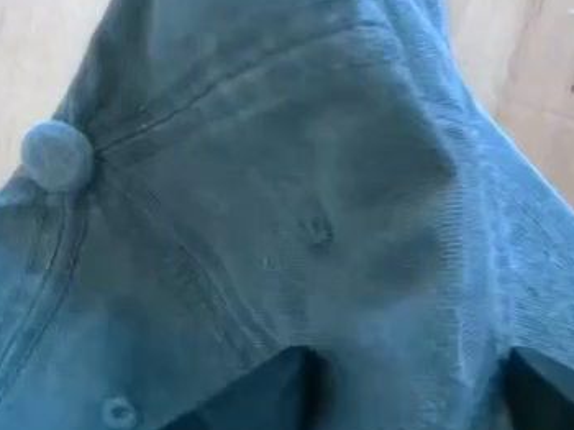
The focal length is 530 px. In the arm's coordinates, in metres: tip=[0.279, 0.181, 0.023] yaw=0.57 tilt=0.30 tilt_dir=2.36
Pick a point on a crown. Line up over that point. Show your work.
Crown: pixel (399, 309)
Going straight down, the gripper lands at: (411, 373)
Gap right in the image ≈ -0.002 m
Gap up in the image ≈ 0.014 m
Image right, in the arm's axes = (cos(yaw), sin(yaw)) = (cos(0.57), sin(0.57)) = (0.842, 0.540)
Image up, in the arm's axes = (-sin(yaw), cos(yaw)) = (-0.540, 0.842)
Move = gap right * image right + gap up * image up = -0.002 * (0.842, 0.540) + 0.014 * (-0.540, 0.842) = (-0.009, 0.011) m
Goal = tip + move = (0.279, 0.181) + (-0.009, 0.011) = (0.270, 0.192) m
Length of the move = sqrt((-0.009)^2 + 0.011^2) = 0.014 m
Already lined up (within 0.02 m)? 0.014 < 0.02, so yes
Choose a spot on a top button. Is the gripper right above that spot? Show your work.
Top button: pixel (54, 153)
Going straight down, the gripper lands at: (411, 373)
Gap right in the image ≈ -0.076 m
Gap up in the image ≈ 0.046 m
Image right, in the arm's axes = (cos(yaw), sin(yaw)) = (cos(0.57), sin(0.57)) = (0.842, 0.540)
Image up, in the arm's axes = (-sin(yaw), cos(yaw)) = (-0.540, 0.842)
Move = gap right * image right + gap up * image up = -0.076 * (0.842, 0.540) + 0.046 * (-0.540, 0.842) = (-0.089, -0.002) m
Goal = tip + move = (0.279, 0.181) + (-0.089, -0.002) = (0.190, 0.179) m
Length of the move = sqrt((-0.089)^2 + (-0.002)^2) = 0.089 m
Lined up (within 0.02 m)? 0.089 >= 0.02, so no
